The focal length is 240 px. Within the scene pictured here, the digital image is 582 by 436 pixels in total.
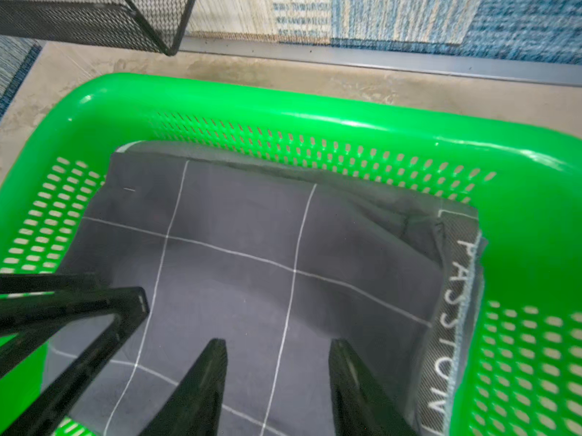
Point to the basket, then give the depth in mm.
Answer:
(310, 112), 142 mm

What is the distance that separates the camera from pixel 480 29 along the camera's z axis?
0.24 meters

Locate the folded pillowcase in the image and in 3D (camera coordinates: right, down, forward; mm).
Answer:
(254, 245), at (-25, 17, 161)

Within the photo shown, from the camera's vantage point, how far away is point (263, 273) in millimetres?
159

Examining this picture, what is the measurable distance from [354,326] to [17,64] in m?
0.65

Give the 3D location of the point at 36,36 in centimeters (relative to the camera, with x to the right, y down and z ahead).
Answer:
(-26.2, -17.4, 23.5)

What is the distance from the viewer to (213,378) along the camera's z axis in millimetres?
77

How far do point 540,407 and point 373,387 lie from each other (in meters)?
0.12

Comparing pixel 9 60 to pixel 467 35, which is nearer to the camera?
pixel 467 35

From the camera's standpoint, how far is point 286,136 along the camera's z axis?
15.8 centimetres

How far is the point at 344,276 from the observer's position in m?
0.14

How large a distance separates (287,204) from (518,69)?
0.871ft

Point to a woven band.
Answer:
(458, 302)

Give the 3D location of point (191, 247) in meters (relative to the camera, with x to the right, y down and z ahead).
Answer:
(-0.073, 0.020, 0.173)

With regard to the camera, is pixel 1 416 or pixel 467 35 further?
pixel 467 35

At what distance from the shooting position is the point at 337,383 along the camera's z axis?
88 millimetres

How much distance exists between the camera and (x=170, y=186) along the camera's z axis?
0.594 feet

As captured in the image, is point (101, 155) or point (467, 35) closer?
point (101, 155)

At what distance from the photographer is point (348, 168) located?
0.17 m

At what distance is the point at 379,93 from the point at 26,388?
0.38 metres
